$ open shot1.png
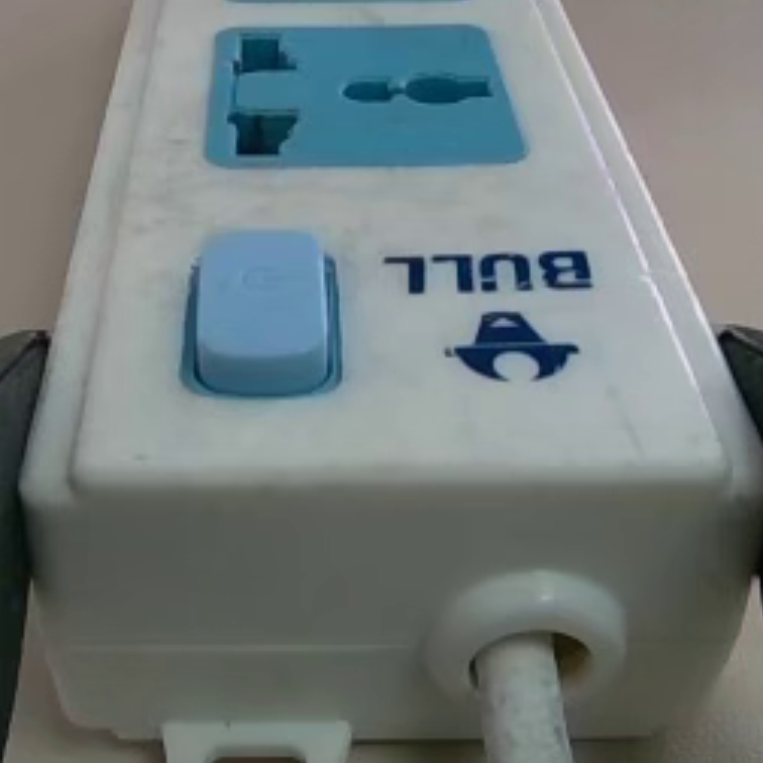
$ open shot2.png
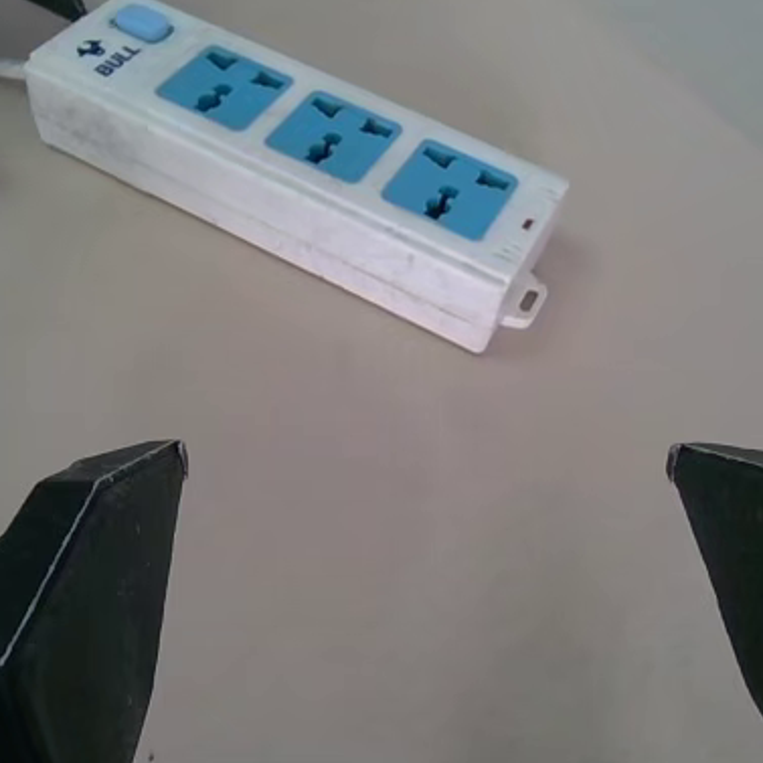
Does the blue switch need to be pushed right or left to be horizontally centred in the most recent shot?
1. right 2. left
1
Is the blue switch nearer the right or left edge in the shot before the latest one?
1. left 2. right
1
